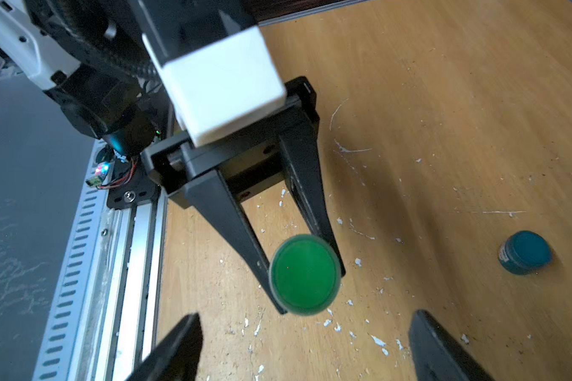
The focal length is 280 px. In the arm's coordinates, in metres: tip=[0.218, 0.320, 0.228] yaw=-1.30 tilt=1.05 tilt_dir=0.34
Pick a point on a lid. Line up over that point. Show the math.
Lid: pixel (305, 268)
Where the gripper would land: (324, 355)
Offset right in the image ~ 0.000 m
Offset up in the image ~ 0.024 m
Image right, in the arm's axes = (cos(yaw), sin(yaw)) = (cos(-1.30), sin(-1.30)) = (0.267, -0.964)
Image up, in the arm's axes = (-sin(yaw), cos(yaw)) = (0.964, 0.267)
Move = offset right * image right + offset up * image up = 0.000 * (0.267, -0.964) + 0.024 * (0.964, 0.267) = (0.023, 0.006) m
New position = tip + move = (0.218, 0.320) + (0.023, 0.006) = (0.241, 0.326) m
Length of the move = sqrt(0.023**2 + 0.006**2) = 0.024 m
Already lined up (within 0.02 m)? 0.024 >= 0.02, so no
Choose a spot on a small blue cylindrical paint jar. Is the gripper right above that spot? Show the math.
Small blue cylindrical paint jar: pixel (525, 254)
Where the gripper would land: (324, 355)
Offset right in the image ~ 0.194 m
Offset up in the image ~ 0.075 m
Image right, in the arm's axes = (cos(yaw), sin(yaw)) = (cos(-1.30), sin(-1.30)) = (0.267, -0.964)
Image up, in the arm's axes = (-sin(yaw), cos(yaw)) = (0.964, 0.267)
Move = offset right * image right + offset up * image up = 0.194 * (0.267, -0.964) + 0.075 * (0.964, 0.267) = (0.124, -0.167) m
New position = tip + move = (0.218, 0.320) + (0.124, -0.167) = (0.342, 0.153) m
Length of the move = sqrt(0.124**2 + (-0.167)**2) = 0.208 m
Lined up (within 0.02 m)? 0.208 >= 0.02, so no
